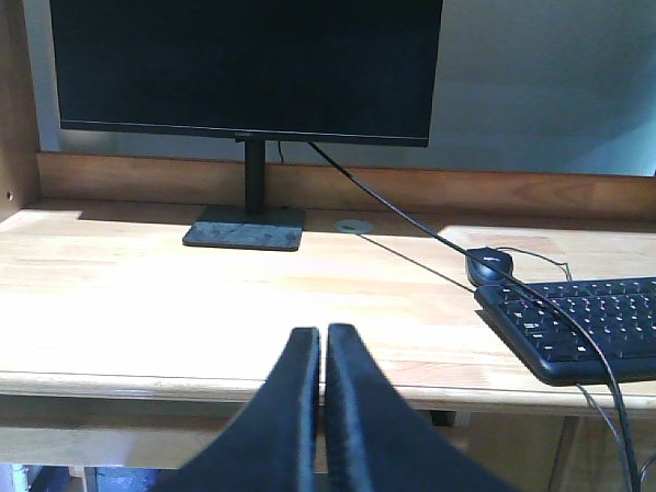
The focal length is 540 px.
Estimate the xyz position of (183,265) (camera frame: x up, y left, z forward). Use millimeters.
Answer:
(-27, 194, 730)

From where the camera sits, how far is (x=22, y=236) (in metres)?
0.79

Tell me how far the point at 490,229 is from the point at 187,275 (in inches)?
20.41

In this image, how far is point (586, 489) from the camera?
0.59 metres

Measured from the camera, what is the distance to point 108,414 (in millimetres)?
537

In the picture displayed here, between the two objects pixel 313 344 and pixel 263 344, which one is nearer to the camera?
pixel 313 344

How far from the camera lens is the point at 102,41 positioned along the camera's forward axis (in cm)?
73.9

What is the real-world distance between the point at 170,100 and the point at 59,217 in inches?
11.04

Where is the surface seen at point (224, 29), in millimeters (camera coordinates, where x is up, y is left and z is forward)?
(301, 143, 742)

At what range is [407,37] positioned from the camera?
751mm

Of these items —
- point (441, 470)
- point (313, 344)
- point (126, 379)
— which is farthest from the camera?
point (126, 379)

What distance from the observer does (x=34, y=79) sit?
90.9 cm

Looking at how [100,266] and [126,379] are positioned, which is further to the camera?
[100,266]

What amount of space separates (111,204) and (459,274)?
1.968 feet

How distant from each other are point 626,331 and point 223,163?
0.66 metres

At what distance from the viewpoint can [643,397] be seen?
52.0 cm

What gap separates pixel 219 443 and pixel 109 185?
97.0cm

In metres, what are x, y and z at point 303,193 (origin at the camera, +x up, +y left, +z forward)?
(0.095, 0.044, 0.971)

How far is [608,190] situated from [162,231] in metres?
0.79

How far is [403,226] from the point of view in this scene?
3.024 feet

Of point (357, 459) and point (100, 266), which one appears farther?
point (100, 266)

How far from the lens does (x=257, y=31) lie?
745 mm

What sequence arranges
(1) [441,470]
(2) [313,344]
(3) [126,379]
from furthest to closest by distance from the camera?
(3) [126,379] → (2) [313,344] → (1) [441,470]
